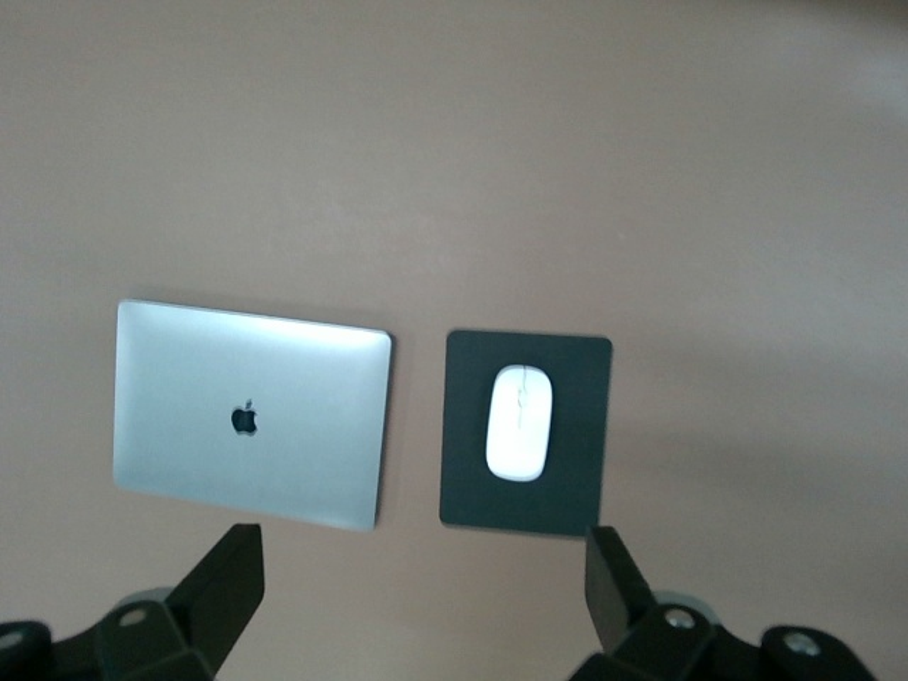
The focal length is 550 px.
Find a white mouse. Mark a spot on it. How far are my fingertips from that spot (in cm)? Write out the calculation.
Where the fingertips would meet: at (423, 554), depth ≈ 16.4 cm
White mouse: at (521, 393), depth ≈ 53.2 cm
Ahead = object depth − fingertip depth = 53.2 − 16.4 = 36.8 cm
Right of the fingertips ≈ 7.1 cm
Down from the fingertips ≈ -1.7 cm
Straight-line distance = √(ahead² + right² + down²) = √(36.8² + 7.1² + (-1.7)²) = 37.5 cm
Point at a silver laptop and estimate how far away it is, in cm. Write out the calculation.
Location: (250, 412)
Edges: (235, 507), (259, 317)
Size in pixels = √((259 − 235)² + (507 − 317)²) = 192 px
Actual size ≈ 21.1 cm
Depth = focal length × actual size / size in pixels = 550 × 21.1 / 192 = 60.4 cm
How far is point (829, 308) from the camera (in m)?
0.513
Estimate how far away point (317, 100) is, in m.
0.550
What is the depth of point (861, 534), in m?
0.531
